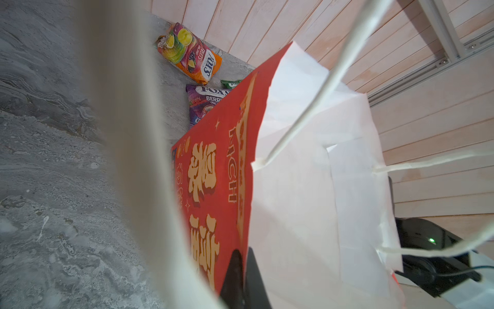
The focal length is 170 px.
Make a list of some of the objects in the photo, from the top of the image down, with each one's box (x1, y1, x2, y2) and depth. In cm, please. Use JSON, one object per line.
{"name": "orange snack bag", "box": [155, 23, 222, 85], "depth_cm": 38.4}
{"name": "green snack bag", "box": [221, 80, 242, 89], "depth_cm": 47.9}
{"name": "purple snack bag", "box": [186, 84, 231, 128], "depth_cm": 39.9}

